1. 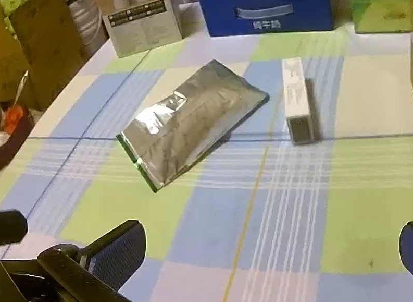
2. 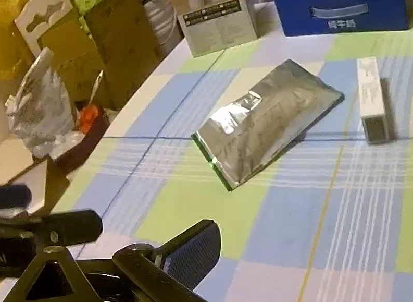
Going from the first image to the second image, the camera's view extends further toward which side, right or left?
left
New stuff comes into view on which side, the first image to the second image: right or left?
left
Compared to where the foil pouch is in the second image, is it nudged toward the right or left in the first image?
left
